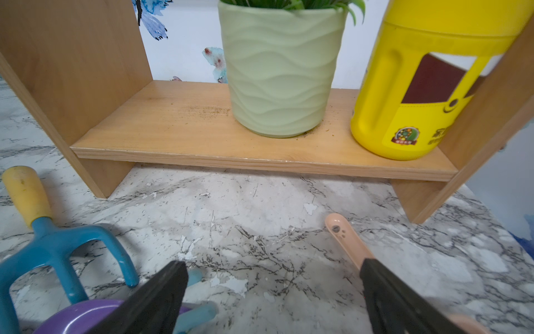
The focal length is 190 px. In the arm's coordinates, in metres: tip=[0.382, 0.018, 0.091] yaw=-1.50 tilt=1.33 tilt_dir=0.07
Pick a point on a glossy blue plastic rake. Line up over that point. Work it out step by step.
Glossy blue plastic rake: pixel (52, 245)
Where the gripper would land: (271, 317)
Error right in the image ~ -0.177 m
Error up in the image ~ 0.035 m
Image right, in the arm's axes = (cos(yaw), sin(yaw)) = (cos(-1.50), sin(-1.50)) = (0.071, -0.997)
Image up, in the arm's axes = (-sin(yaw), cos(yaw)) = (0.997, 0.071)
Move = error right * image right + error up * image up = -0.177 * (0.071, -0.997) + 0.035 * (0.997, 0.071) = (0.022, 0.179) m
Goal = tip + move = (0.382, 0.018) + (0.022, 0.179) = (0.404, 0.197) m
Length of the move = sqrt(0.022**2 + 0.179**2) = 0.180 m
Already lined up (within 0.02 m)? 0.180 >= 0.02, so no
